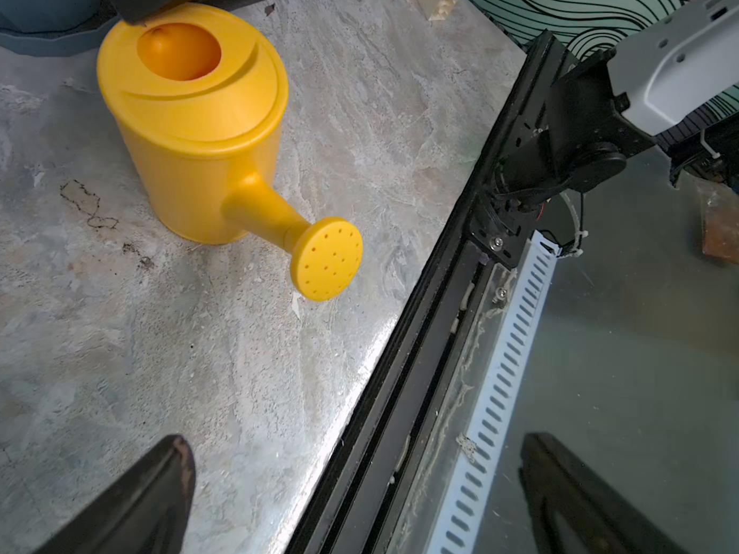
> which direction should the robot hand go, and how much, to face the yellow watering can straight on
Roughly 0.076 m left and 0.048 m up.
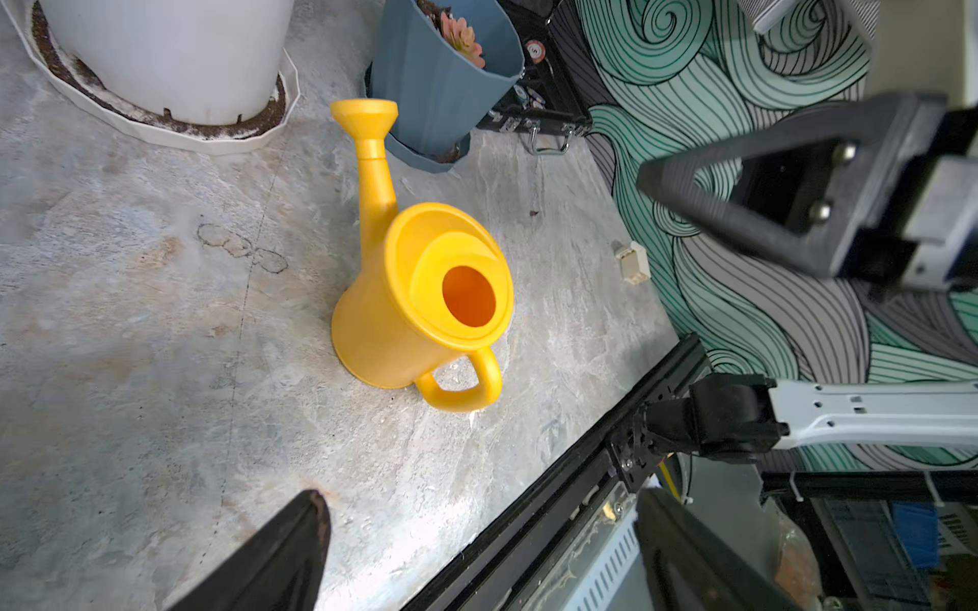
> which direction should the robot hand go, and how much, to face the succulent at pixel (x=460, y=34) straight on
Roughly 0.022 m left and 0.163 m up.
